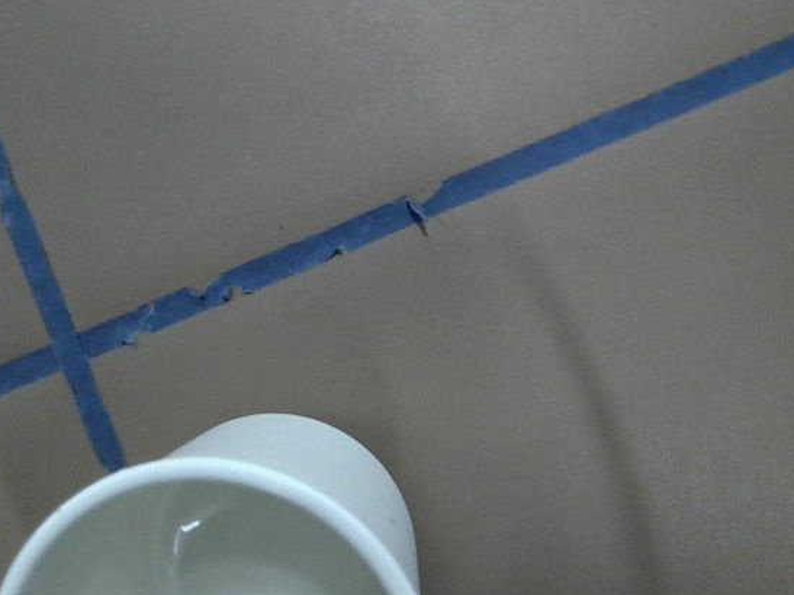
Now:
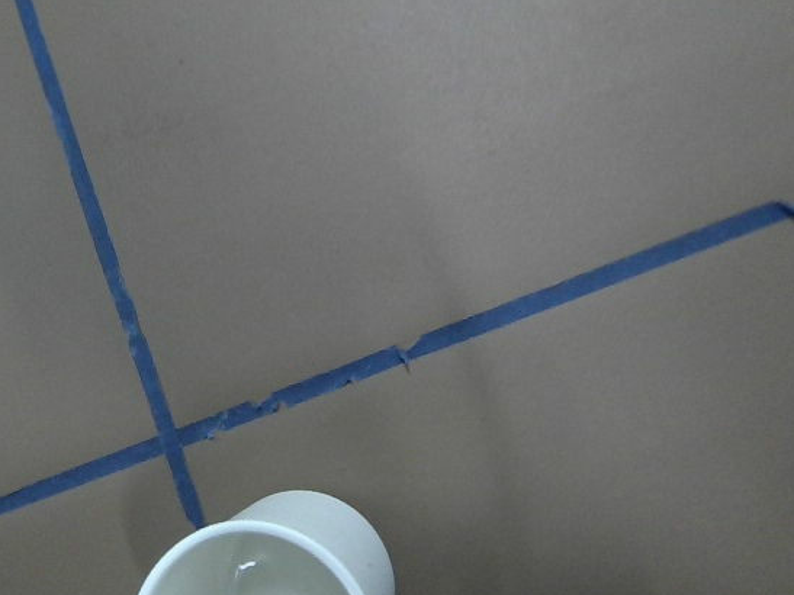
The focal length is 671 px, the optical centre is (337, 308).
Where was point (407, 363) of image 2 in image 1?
[423, 222]
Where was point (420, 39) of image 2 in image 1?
out of view
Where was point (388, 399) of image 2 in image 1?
[396, 277]
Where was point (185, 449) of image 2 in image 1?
[92, 361]
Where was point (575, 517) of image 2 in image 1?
[672, 435]
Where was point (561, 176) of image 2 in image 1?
out of view
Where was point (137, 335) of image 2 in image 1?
[11, 196]
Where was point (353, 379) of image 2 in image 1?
[343, 249]
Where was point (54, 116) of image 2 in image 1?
out of view
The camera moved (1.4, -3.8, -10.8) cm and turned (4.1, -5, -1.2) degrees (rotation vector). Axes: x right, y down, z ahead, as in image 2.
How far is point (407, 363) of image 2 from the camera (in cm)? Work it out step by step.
Match in image 1: (423, 222)
Lens distortion: small
Without the rotation = (423, 222) rotated by (-4.1, 5, 1.2) degrees = (484, 272)
Shift in y = 272 - 363 = -91 px
Pixels from centre = 272 - 308 = -36 px
Depth = (focal length × move down - pixels from centre × move ahead) / shift = (671 × (-3.8) - (-36) × (-10.8)) / (-91) = (-2549.8 - 388.8) / (-91) = -2938.6 / (-91) = 32.3 cm
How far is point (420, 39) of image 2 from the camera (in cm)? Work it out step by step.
Match in image 1: out of view, so can't triangulate
Depth ≈ 33.4 cm
